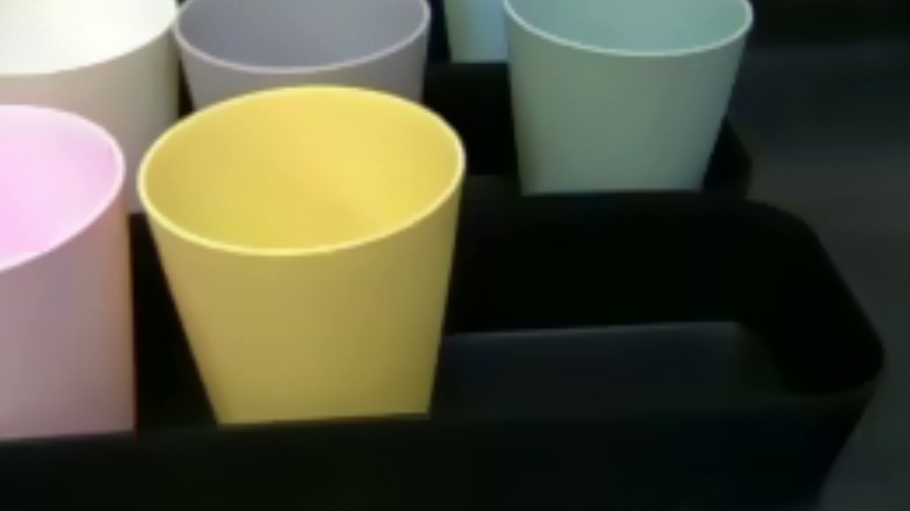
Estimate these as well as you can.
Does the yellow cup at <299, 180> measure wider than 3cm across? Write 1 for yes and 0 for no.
1
